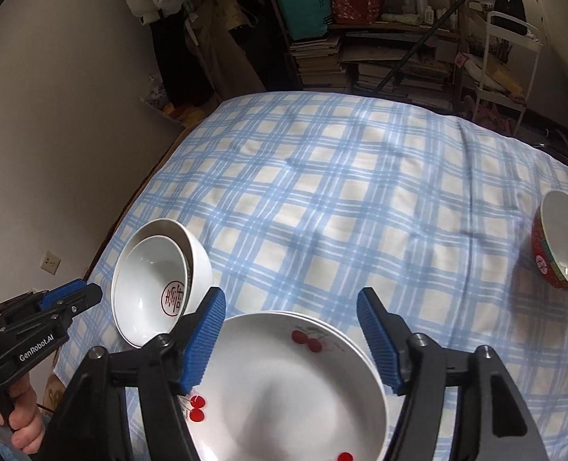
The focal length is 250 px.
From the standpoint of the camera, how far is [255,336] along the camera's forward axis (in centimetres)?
19.9

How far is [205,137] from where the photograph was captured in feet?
1.433

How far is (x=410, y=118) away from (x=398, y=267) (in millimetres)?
233

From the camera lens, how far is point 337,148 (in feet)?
1.000

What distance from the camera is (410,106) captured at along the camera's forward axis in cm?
33.0

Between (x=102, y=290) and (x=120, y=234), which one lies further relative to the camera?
(x=120, y=234)

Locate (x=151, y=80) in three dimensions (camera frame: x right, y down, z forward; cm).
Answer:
(-61.1, -67.7, 84.1)

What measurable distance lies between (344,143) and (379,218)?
128mm

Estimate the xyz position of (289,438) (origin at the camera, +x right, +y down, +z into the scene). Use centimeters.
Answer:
(0.3, 18.1, 15.6)

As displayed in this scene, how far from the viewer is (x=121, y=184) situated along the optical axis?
0.966 m

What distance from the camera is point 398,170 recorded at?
0.255 meters

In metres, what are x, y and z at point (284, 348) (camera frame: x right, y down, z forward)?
(0.000, 0.101, 0.195)

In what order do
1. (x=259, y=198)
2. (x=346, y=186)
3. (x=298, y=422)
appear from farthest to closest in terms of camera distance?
1. (x=259, y=198)
2. (x=346, y=186)
3. (x=298, y=422)

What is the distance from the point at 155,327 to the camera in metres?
0.228

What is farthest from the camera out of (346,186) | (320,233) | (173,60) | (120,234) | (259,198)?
(173,60)

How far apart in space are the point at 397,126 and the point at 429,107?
74.3cm

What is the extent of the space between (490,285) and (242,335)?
9.30 inches

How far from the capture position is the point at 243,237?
0.268 meters

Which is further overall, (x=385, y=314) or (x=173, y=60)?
(x=173, y=60)

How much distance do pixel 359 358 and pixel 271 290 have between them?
0.109 meters

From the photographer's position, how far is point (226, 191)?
315mm

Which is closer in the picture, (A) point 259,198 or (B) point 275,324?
(B) point 275,324

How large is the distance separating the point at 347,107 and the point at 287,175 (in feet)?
0.538
